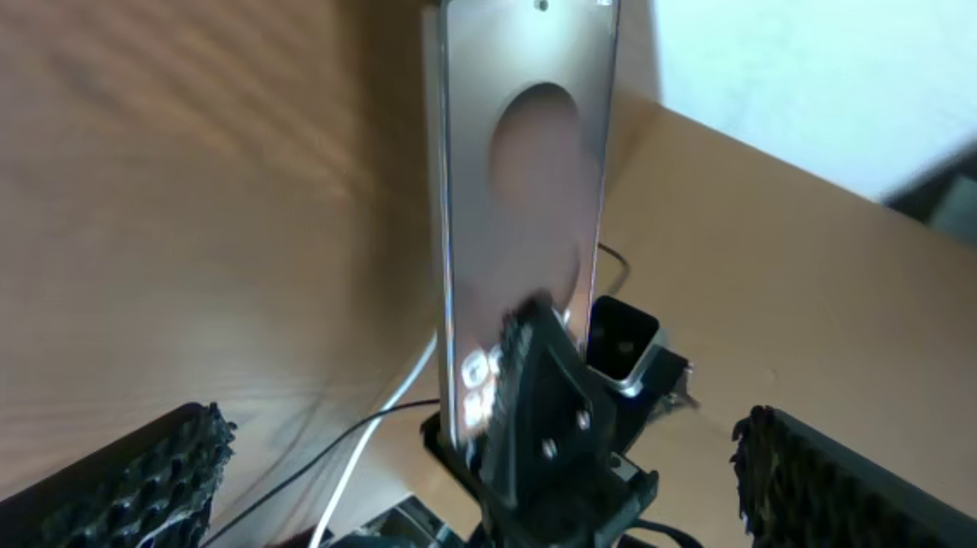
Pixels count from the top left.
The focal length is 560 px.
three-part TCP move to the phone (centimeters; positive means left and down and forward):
(-1.8, -3.1, +12.1)
